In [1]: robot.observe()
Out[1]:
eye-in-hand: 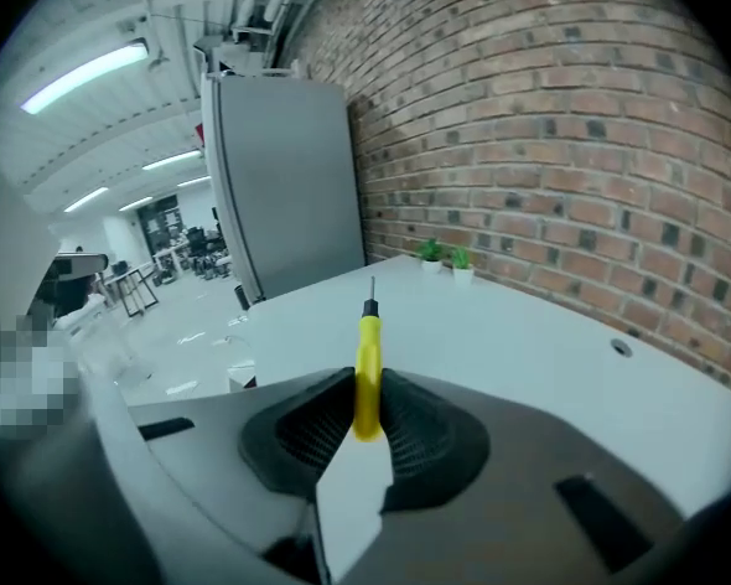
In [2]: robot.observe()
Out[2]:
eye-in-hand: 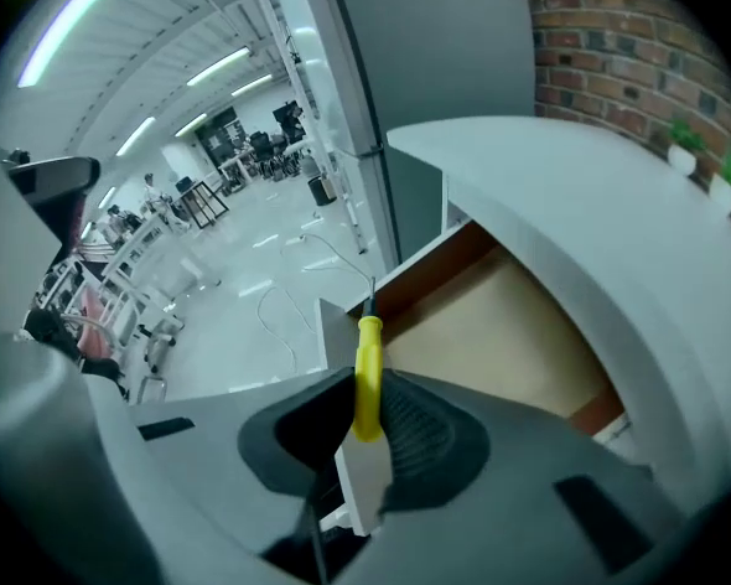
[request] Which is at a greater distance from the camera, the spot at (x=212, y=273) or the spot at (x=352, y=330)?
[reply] the spot at (x=212, y=273)
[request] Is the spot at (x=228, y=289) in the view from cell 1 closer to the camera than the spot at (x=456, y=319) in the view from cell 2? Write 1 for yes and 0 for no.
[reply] 0
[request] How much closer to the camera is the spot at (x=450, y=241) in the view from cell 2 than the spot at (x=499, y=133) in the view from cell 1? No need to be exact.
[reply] 2in
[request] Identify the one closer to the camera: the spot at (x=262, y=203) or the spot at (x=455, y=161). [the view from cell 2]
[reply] the spot at (x=455, y=161)
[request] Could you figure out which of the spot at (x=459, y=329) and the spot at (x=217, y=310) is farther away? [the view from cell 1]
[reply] the spot at (x=217, y=310)
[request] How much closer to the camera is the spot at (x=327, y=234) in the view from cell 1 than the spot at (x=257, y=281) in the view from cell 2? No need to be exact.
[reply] 23in
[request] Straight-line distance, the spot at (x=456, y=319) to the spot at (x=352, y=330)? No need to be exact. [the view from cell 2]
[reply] 7in
